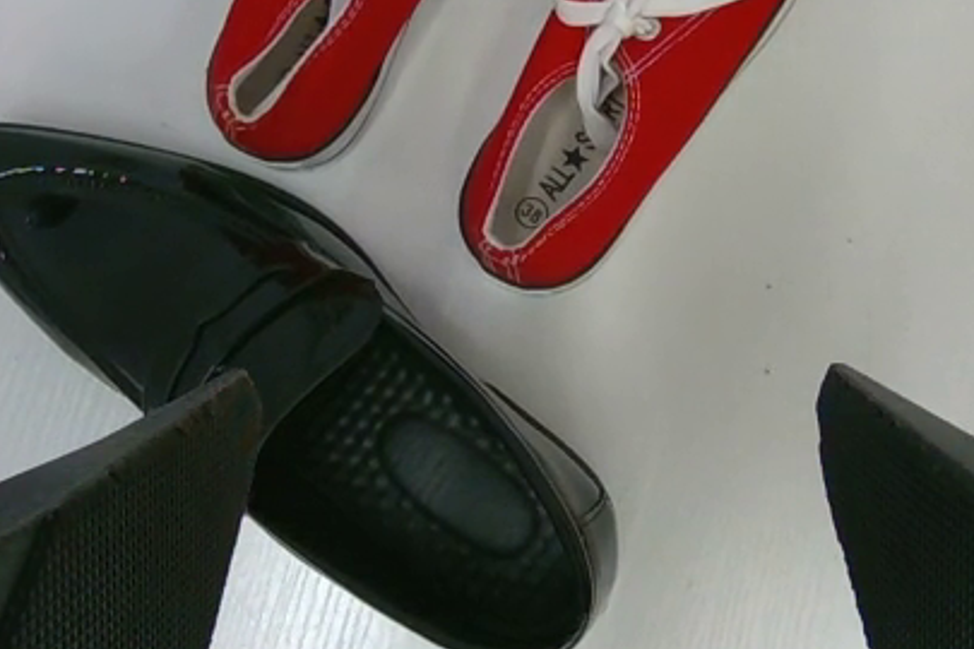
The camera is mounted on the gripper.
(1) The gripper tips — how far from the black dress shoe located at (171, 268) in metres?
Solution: 0.225 meters.
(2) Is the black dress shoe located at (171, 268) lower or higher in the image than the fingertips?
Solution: Higher.
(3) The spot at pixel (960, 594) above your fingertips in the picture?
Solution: No.
